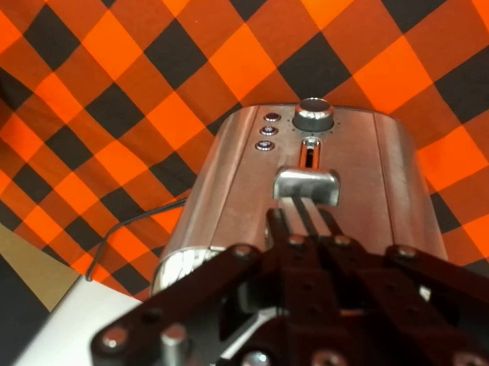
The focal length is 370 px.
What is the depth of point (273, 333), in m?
0.090
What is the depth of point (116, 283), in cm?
47.4
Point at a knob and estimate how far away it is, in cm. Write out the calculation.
Position in the image: (313, 117)
Opposite edges: (294, 114), (332, 114)
Size in the image = 332 - 294 = 38 px
Actual size ≈ 2.4 cm
Distance from the camera = focal length * actual size / size in the image = 370 * 2.4 / 38 = 23.4 cm
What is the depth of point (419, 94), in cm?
26.9
